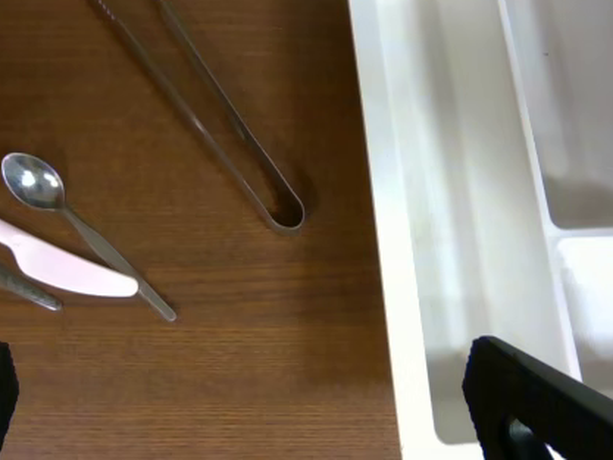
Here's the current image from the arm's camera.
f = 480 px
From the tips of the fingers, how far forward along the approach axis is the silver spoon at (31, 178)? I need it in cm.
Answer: 18.7
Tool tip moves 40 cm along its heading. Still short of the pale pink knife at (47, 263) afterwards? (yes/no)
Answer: no
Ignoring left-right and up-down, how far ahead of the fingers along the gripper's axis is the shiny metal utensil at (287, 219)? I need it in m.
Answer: 0.192
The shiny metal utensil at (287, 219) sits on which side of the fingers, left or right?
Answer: right
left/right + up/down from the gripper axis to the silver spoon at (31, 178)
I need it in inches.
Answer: left: 4.9 / down: 1.7
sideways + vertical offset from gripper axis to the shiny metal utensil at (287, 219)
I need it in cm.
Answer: right: 2.8 / down: 7.2
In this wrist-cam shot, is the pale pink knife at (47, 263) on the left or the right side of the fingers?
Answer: left
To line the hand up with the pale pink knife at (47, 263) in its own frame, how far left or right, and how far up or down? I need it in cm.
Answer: left: 11.8 / down: 9.0
